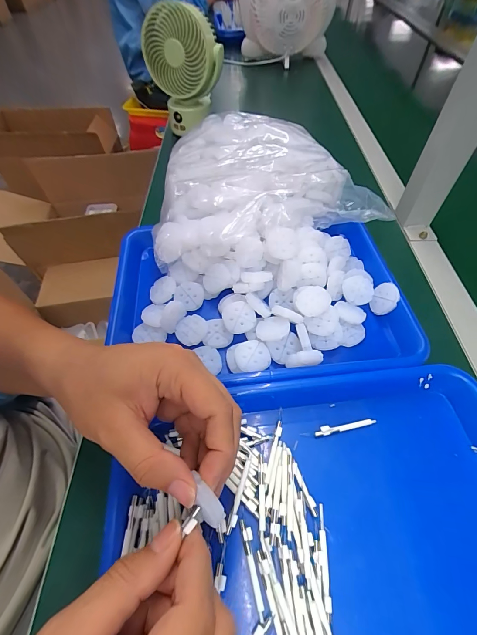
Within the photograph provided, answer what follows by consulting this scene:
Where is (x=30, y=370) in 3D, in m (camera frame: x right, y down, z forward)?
(-0.159, 0.041, 0.235)

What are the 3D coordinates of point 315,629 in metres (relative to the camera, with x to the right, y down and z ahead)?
(0.051, 0.209, 0.206)

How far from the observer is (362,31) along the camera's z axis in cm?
186.4

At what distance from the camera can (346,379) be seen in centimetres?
29.3

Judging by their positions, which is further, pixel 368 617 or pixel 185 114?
pixel 185 114

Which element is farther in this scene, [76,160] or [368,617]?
[76,160]

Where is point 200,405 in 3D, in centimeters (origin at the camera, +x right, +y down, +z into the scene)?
(-2.4, 5.7, 19.7)

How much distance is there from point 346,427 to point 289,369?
0.075 meters

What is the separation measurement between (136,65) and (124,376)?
4.761 feet

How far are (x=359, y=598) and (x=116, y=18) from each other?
1.687 m

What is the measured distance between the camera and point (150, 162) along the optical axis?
3.252 ft

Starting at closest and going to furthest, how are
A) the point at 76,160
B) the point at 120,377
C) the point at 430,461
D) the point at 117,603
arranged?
1. the point at 117,603
2. the point at 120,377
3. the point at 430,461
4. the point at 76,160

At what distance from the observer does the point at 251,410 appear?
30.1 cm

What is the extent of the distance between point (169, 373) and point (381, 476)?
0.210 m

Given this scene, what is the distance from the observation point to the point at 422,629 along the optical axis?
0.211 metres

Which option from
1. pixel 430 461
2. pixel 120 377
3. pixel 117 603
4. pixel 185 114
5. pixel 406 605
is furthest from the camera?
pixel 185 114

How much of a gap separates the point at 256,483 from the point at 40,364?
0.196 meters

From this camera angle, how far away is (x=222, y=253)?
0.371 metres

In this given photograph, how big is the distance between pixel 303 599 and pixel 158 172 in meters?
0.774

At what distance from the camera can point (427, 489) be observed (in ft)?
0.854

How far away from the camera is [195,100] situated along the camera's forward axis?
58.1 cm

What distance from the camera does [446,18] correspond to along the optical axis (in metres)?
1.719

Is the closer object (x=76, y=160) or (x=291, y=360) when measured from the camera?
(x=291, y=360)
